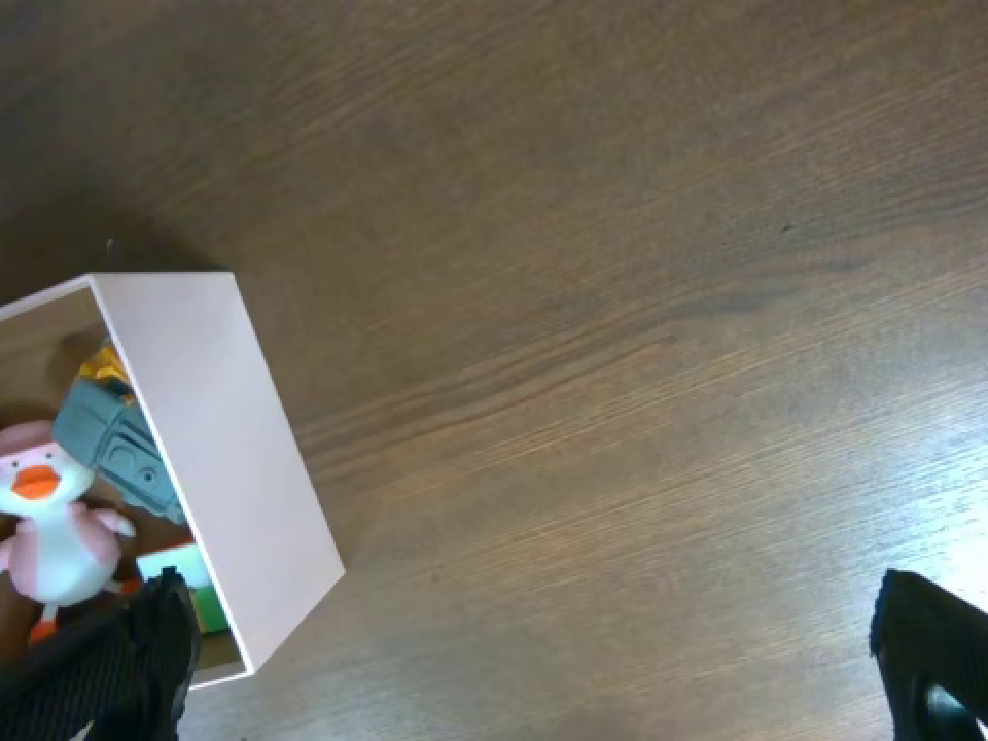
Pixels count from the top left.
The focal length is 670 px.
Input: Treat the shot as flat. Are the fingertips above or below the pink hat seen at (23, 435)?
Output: below
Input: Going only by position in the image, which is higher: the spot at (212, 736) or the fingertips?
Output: the fingertips
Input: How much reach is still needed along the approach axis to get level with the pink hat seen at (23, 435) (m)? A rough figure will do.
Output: 0.25
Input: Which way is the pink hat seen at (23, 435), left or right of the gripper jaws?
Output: left
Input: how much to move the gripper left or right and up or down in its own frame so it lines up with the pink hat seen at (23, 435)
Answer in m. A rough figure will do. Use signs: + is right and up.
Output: -0.28, -0.12
